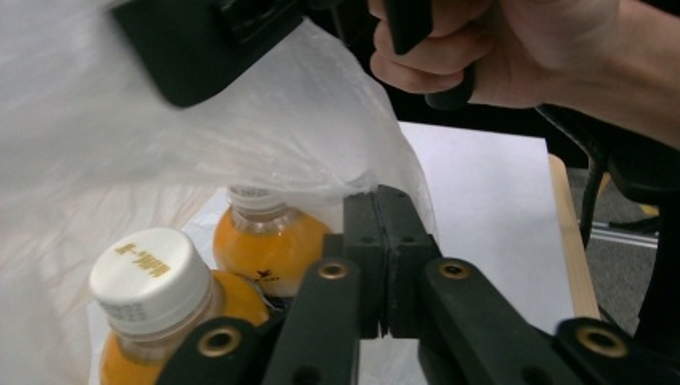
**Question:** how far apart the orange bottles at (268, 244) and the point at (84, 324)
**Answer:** approx. 22.4 centimeters

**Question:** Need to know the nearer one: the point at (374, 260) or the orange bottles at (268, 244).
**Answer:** the point at (374, 260)

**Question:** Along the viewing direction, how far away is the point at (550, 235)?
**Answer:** approx. 33.2 centimeters

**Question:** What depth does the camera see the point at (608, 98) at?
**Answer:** approx. 17.4 centimeters

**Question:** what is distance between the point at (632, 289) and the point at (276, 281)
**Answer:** approx. 132.7 centimeters

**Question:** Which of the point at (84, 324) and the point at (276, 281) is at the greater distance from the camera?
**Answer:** the point at (84, 324)

